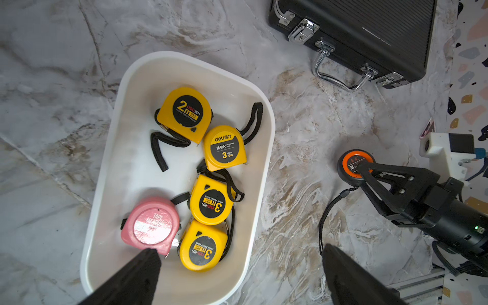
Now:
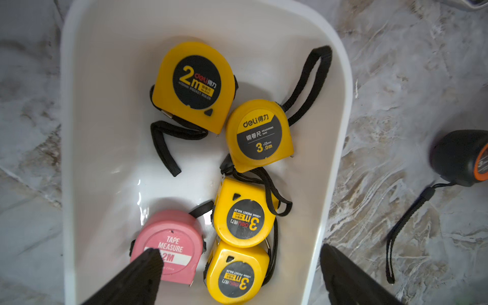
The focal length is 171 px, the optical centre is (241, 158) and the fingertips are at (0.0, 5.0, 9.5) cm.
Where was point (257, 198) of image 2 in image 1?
[221, 189]
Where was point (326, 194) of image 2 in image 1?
[260, 187]
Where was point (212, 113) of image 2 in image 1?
[196, 130]
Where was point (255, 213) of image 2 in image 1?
[219, 199]
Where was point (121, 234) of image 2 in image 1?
[116, 212]
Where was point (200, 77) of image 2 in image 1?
[190, 108]
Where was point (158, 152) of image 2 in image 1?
[153, 153]
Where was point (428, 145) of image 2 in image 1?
[334, 166]
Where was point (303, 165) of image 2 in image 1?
[251, 171]
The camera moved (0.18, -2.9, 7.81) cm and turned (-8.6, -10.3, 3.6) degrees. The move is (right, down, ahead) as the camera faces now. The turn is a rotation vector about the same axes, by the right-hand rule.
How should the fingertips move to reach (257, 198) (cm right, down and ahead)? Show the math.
Match in image 1: (221, 189)
Lens distortion: small
With the camera's turn undone = (221, 189) rotated by (8.6, 10.3, -3.6) degrees = (253, 163)
Parallax in y = 163 − 198 = -35 px
Pixels from centre = 163 − 158 = 5 px
Depth = (focal length × move down − pixels from centre × move ahead) / parallax = (171 × (-2.9) − 5 × 7.81) / (-35) = (-495.9 − 39.05) / (-35) = -534.95 / (-35) = 15.3 cm
Right of the camera ≈ 1.5 cm
Down from the camera ≈ 3.4 cm
Offset = (right, down, depth) − fingertips = (1.5, 3.4, 15.3) − (0.0, 5.0, 9.5) = (1.5, -1.6, 5.8) cm
If I closed now, would that point be between the fingertips? no
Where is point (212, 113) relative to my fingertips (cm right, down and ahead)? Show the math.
Match in image 1: (196, 130)
Lens distortion: small
With the camera's turn undone = (196, 130) rotated by (8.6, 10.3, -3.6) degrees = (224, 106)
Parallax in x = 224 − 212 = 12 px
Pixels from centre = 224 − 241 = -17 px
Depth = (focal length × move right − pixels from centre × move ahead) / parallax = (171 × 0.18 − (-17) × 7.81) / 12 = (30.78 − (-132.77)) / 12 = 163.55 / 12 = 13.6 cm
Right of the camera ≈ -2.3 cm
Down from the camera ≈ -3.4 cm
Offset = (right, down, depth) − fingertips = (-2.3, -3.4, 13.6) − (0.0, 5.0, 9.5) = (-2.3, -8.4, 4.1) cm
If I closed now, would that point be between the fingertips? no
